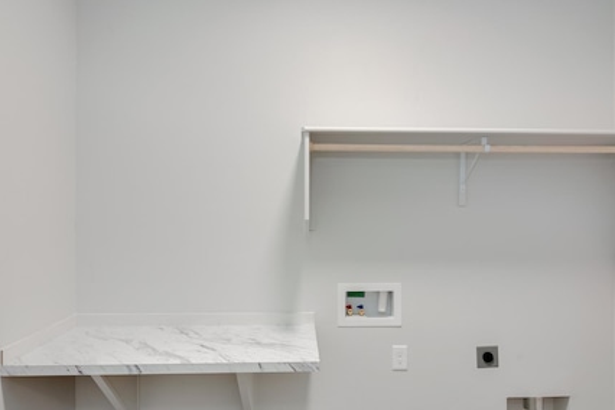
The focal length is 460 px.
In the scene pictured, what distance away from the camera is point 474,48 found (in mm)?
2177

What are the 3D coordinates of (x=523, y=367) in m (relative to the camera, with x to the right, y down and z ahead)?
(1.04, 0.78, 2.15)

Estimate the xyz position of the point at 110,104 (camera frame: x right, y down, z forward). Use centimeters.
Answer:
(-91, -46, 214)

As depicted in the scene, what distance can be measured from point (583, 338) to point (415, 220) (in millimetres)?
1002

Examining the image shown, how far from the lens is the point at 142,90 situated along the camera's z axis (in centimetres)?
215

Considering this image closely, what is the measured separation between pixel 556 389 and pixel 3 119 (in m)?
2.61

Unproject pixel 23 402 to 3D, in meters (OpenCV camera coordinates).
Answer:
(-1.05, 0.73, 1.71)

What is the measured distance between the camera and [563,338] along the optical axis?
2.16 metres

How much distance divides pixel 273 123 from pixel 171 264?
81 cm

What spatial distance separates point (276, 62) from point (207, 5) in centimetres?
42

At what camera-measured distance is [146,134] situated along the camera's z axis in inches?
84.4

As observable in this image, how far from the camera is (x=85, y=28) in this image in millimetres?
2146

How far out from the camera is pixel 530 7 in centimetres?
218

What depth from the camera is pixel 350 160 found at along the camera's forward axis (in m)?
2.16

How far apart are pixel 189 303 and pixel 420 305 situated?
109 cm

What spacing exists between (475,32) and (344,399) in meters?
1.86

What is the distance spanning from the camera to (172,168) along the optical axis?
214 cm

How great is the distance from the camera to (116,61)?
7.04 ft
